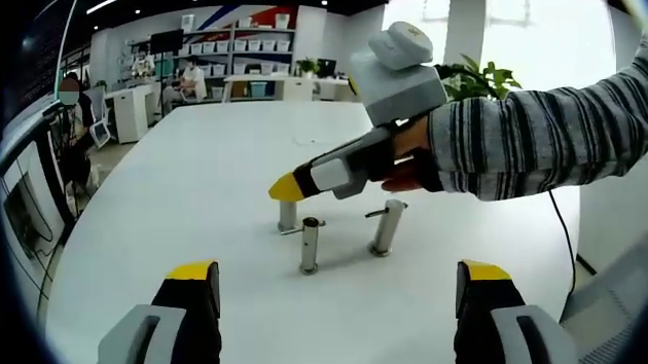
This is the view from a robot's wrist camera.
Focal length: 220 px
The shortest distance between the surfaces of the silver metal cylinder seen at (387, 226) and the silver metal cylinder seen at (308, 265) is 64 mm.
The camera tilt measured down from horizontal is 30°.
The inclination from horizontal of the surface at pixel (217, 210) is 0°.
